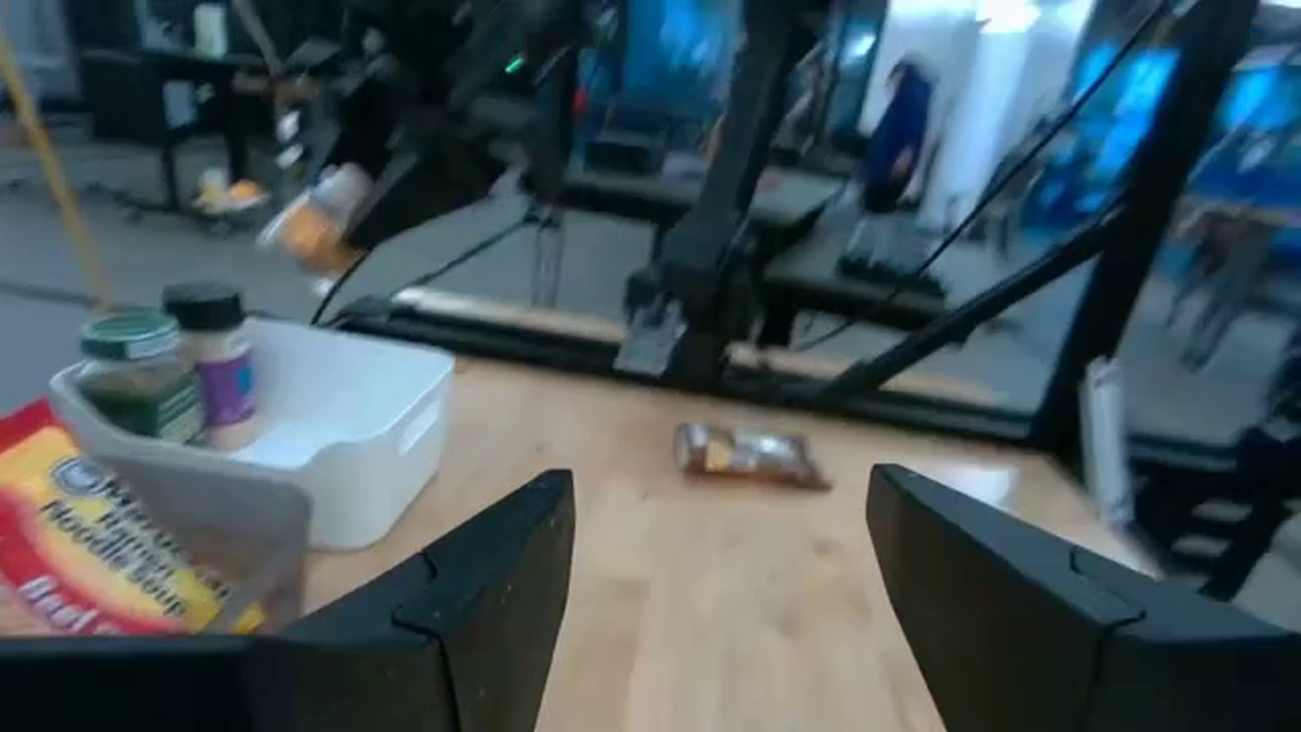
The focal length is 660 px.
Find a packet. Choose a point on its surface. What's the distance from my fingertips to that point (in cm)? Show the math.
Where the fingertips would meet: at (716, 487), depth ~ 11.0 cm
Packet: at (716, 450), depth ~ 51.8 cm
Ahead = object depth - fingertip depth = 51.8 - 11.0 = 40.8 cm
Right of the fingertips ~ 3.8 cm
Down from the fingertips ~ 4.2 cm
Total distance = sqrt(ahead**2 + right**2 + down**2) = sqrt(40.8**2 + 3.8**2 + 4.2**2) = 41.2 cm
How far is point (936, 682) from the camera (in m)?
0.086
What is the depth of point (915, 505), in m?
0.090
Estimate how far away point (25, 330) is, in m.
2.330
